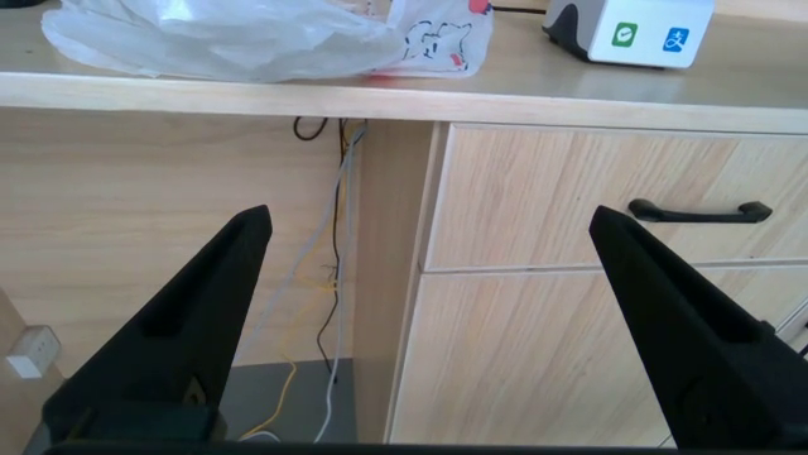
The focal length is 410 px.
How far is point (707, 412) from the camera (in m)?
0.077
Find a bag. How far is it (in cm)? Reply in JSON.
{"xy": [234, 39], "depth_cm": 18.1}
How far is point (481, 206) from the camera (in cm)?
31.6
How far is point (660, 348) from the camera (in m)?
0.093
